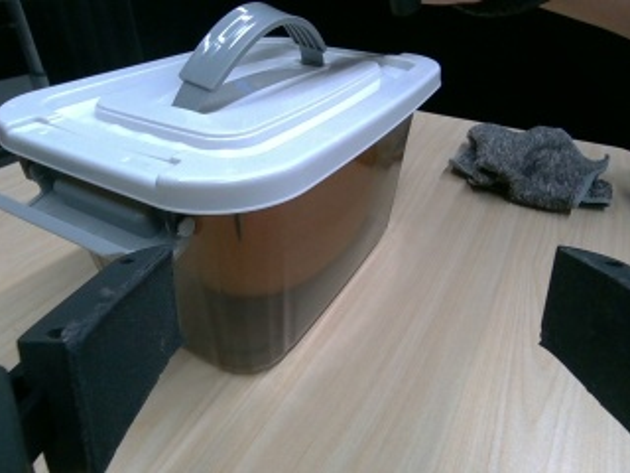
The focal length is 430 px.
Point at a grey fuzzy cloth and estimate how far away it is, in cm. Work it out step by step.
Location: (526, 164)
Edges: (458, 153), (596, 176)
Size in pixels = sqrt((596 - 458)**2 + (176 - 153)**2) = 140 px
Real size ~ 13.1 cm
Distance = focal length * real size / size in pixels = 430 * 13.1 / 140 = 40.2 cm
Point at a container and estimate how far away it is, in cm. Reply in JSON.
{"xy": [219, 150], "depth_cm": 18.0}
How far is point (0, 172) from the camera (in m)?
0.443
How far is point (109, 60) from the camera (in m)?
2.163
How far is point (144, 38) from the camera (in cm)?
159.5
